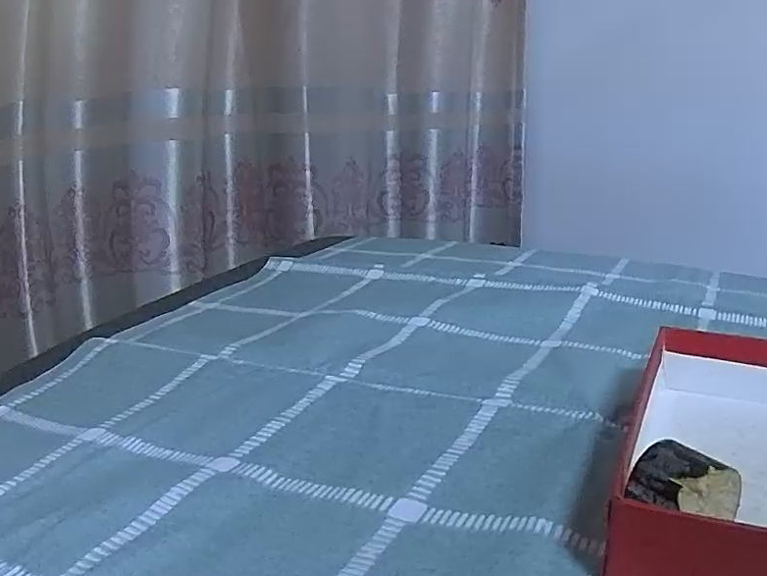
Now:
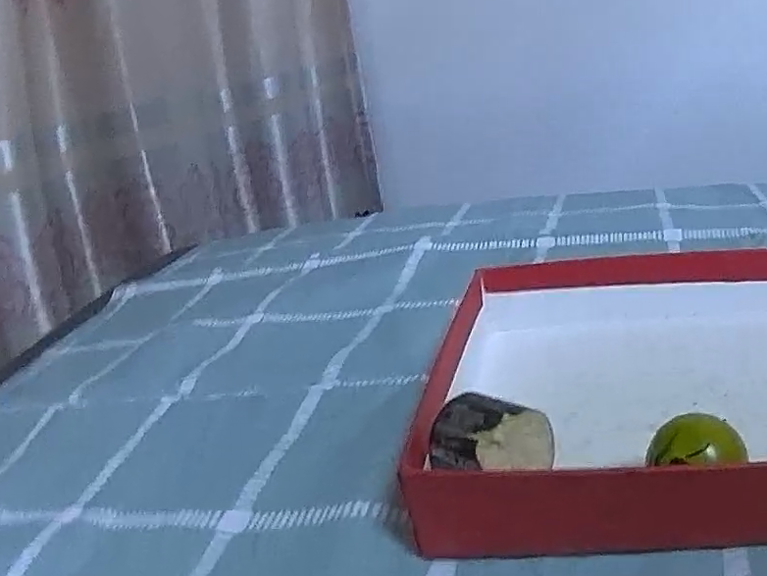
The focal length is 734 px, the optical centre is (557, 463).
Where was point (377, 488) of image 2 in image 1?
[559, 510]
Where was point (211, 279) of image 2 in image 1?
[371, 273]
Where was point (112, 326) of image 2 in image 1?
[265, 293]
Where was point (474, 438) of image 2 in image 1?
[678, 482]
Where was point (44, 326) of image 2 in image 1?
[175, 277]
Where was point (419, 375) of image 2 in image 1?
[593, 413]
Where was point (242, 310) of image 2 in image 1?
[406, 311]
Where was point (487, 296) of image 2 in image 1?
[667, 354]
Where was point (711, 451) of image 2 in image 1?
out of view
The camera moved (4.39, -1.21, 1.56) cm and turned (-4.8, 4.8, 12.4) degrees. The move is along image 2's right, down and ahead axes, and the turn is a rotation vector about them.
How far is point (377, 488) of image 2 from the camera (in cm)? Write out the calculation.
Match in image 1: (559, 510)
Lens distortion: small
Corrected for the turn = (559, 510) rotated by (4.8, -4.8, -12.4) degrees = (501, 454)
Shift in x = 501 - 377 = 124 px
Pixels from centre = 501 - 557 = -56 px
Depth = (focal length · move right - pixels from centre · move ahead) / shift = (734 · 4.39 - (-56) · 1.56) / 124 = (3222.26 - (-87.36)) / 124 = 3309.62 / 124 = 26.7 cm
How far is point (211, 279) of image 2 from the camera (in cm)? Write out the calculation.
Match in image 1: (371, 273)
Lens distortion: too large to triangulate
Depth by eye ≈ 53.8 cm
